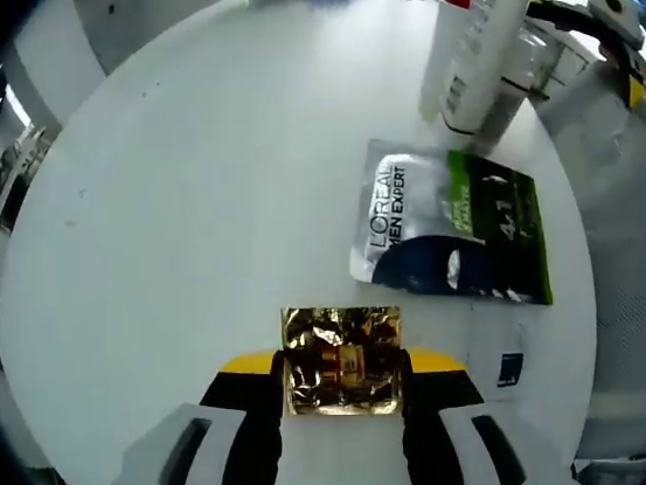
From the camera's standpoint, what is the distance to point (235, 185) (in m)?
0.178

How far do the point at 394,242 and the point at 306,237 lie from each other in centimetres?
5.5

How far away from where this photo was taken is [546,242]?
0.462ft

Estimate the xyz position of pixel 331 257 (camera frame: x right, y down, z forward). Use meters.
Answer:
(0.005, 0.009, 0.150)

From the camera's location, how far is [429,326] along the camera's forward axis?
12.9cm

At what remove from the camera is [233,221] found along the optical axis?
16.5cm

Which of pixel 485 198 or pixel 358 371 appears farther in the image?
pixel 485 198

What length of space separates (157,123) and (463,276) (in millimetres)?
356

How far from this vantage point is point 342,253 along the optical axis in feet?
0.494

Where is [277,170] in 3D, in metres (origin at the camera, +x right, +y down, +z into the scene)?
(-0.035, -0.055, 0.180)

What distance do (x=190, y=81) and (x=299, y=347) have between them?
374 mm

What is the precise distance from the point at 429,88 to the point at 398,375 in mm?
219

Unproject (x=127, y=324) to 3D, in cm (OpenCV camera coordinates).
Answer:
(-15.2, 6.2, 14.0)

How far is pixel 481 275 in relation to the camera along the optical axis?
135 millimetres

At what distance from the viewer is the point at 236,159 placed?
0.189m

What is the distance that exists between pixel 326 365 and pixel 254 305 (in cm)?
5.5

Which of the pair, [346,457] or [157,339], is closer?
[346,457]

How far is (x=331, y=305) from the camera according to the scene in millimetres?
139

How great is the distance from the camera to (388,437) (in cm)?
10.5

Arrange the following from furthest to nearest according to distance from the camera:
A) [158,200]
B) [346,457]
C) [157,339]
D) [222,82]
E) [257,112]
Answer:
[222,82] > [257,112] > [158,200] > [157,339] > [346,457]

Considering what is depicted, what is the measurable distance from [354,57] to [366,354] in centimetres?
32.5

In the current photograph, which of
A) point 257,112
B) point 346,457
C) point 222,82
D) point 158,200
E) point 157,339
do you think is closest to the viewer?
point 346,457

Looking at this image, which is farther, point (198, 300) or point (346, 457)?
point (198, 300)
